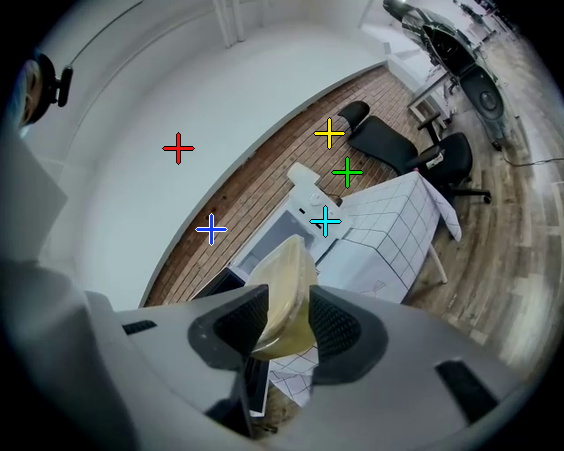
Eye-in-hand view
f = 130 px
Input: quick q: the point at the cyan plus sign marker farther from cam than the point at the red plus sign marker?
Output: no
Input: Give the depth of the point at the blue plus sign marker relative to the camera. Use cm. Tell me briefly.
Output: Depth: 88.9 cm.
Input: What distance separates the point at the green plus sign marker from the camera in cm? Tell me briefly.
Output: Looks like 93.4 cm.
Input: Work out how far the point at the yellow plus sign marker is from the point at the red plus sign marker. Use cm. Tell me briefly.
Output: Around 115.2 cm.
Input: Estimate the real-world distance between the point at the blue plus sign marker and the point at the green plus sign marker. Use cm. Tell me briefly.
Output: Approximately 110.0 cm.
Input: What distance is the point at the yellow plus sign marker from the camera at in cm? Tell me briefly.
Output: About 93.3 cm.
